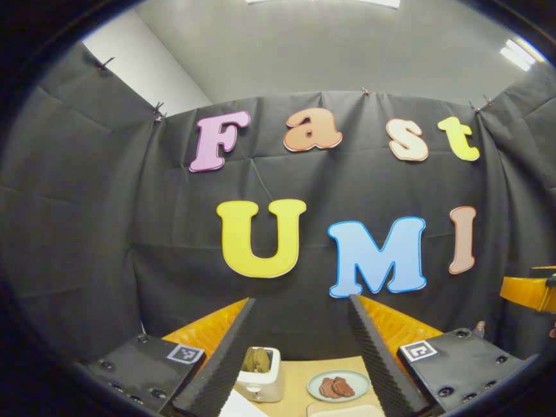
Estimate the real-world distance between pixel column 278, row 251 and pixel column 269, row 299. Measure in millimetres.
Approx. 208 millimetres.
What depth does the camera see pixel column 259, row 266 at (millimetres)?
Approx. 706 millimetres.
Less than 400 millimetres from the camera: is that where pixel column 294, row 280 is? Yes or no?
No.
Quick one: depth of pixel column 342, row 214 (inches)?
Approx. 27.5 inches.
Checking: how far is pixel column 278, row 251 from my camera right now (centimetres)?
Approx. 71.0 centimetres.
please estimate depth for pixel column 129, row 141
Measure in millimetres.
Approx. 861 millimetres.
